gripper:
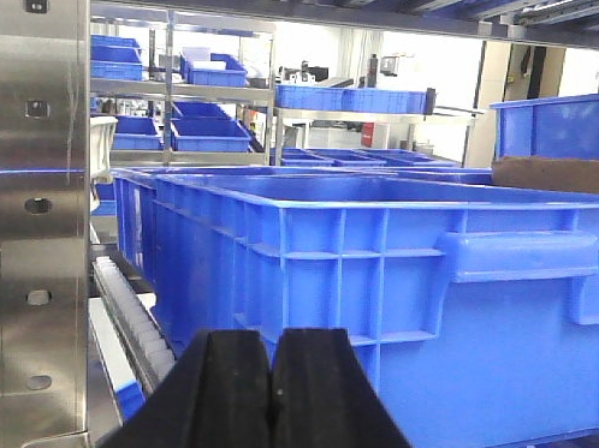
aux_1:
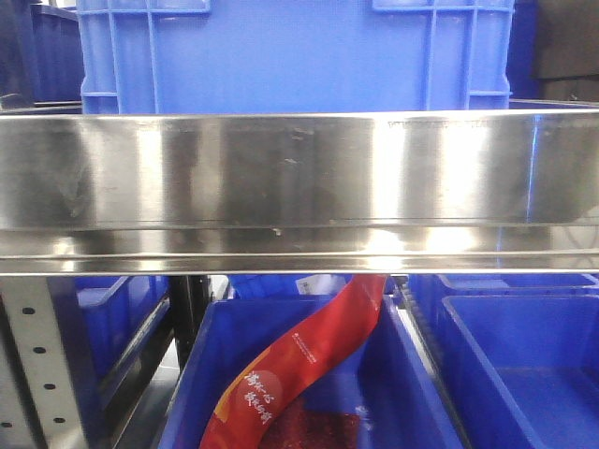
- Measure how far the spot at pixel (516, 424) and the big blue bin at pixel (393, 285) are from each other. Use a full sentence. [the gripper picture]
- The vector from the spot at pixel (516, 424) to the big blue bin at pixel (393, 285) has a length of 13.8 cm.
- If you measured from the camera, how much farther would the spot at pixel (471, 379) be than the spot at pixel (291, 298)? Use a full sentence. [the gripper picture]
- Seen from the camera, the spot at pixel (471, 379) lies further off than the spot at pixel (291, 298) by about 5.2 cm.
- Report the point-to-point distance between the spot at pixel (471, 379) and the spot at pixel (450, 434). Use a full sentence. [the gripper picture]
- The spot at pixel (450, 434) lies at a distance from the spot at pixel (471, 379) of about 3.6 cm.
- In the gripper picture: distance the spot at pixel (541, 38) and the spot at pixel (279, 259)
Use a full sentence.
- The segment joining the spot at pixel (541, 38) and the spot at pixel (279, 259) has a length of 128.7 cm.
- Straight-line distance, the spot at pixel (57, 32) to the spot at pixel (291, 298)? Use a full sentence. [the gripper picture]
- The real-world distance between the spot at pixel (57, 32) and the spot at pixel (291, 298) is approximately 18.2 cm.
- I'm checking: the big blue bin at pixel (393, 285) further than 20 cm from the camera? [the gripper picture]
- Yep.
